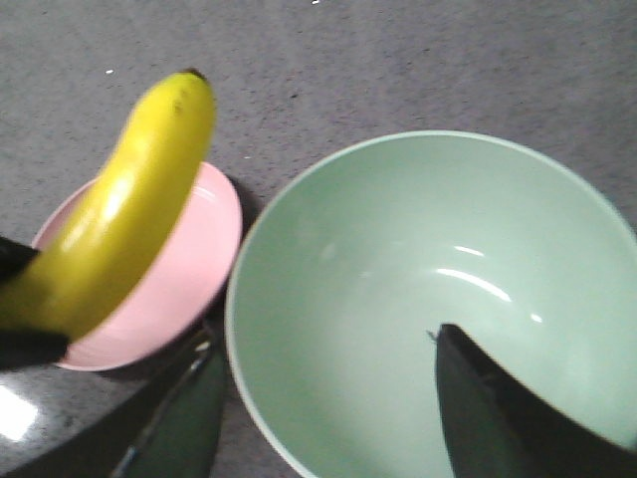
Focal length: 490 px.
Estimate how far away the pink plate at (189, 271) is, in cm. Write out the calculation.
Actual size: about 15.8 cm
Edges: (108, 368), (235, 193)
Size in pixels = sqrt((235 - 108)^2 + (368 - 193)^2) = 216 px
Depth = focal length * actual size / size in pixels = 490 * 15.8 / 216 = 35.8 cm
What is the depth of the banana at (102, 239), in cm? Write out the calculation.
Actual size: about 11.6 cm
Edges: (35, 330), (212, 92)
Size in pixels = sqrt((212 - 35)^2 + (330 - 92)^2) = 297 px
Depth = focal length * actual size / size in pixels = 490 * 11.6 / 297 = 19.1 cm
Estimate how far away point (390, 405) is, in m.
0.282
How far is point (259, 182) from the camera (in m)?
0.436
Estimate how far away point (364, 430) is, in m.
0.266
